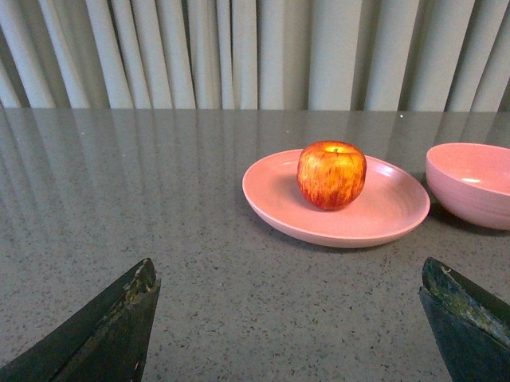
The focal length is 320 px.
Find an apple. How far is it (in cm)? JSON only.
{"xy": [331, 166], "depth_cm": 30.2}
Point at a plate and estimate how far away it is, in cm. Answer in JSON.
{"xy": [392, 204], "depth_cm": 34.8}
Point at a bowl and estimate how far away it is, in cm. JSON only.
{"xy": [473, 202], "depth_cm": 28.7}
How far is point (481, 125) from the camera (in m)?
0.641
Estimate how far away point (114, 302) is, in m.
0.076
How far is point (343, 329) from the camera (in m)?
0.219
